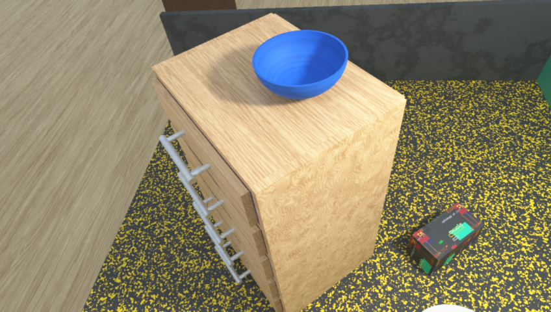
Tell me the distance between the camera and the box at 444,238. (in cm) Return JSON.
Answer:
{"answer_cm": 72.0}
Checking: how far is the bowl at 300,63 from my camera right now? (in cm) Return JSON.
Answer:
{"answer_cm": 51.8}
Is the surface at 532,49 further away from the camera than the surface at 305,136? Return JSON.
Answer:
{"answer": true}
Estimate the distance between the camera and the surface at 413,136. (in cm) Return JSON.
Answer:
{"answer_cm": 100.0}
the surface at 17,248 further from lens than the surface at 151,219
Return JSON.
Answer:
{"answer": true}
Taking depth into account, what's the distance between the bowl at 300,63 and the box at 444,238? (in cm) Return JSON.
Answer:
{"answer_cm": 46.5}
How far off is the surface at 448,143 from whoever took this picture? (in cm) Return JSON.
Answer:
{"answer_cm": 97.1}
